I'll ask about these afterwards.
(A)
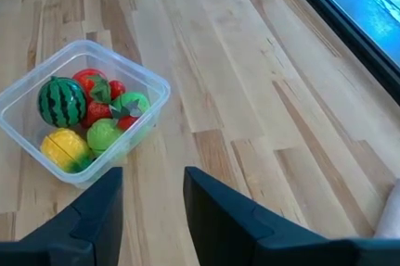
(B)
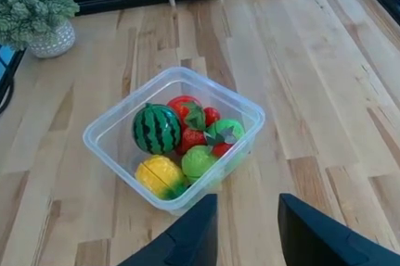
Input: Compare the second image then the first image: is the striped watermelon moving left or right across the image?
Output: Left.
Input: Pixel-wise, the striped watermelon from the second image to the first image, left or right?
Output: Left.
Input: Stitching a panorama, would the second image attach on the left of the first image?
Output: Yes.
